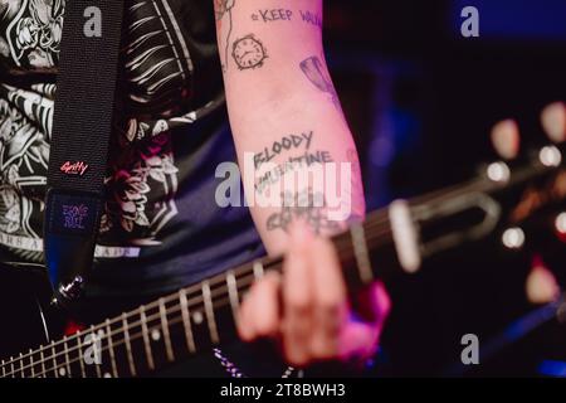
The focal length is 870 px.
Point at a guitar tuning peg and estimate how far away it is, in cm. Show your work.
Location: (506, 139)
Endpoints: (504, 121), (508, 159)
Apparent size = √((508 - 504)² + (159 - 121)²) = 38 px
True size ≈ 3.5 cm
Depth = focal length · true size / apparent size = 870 · 3.5 / 38 = 80.1 cm
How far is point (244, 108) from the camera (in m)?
1.012
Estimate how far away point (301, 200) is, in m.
0.942
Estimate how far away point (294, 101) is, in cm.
99.0
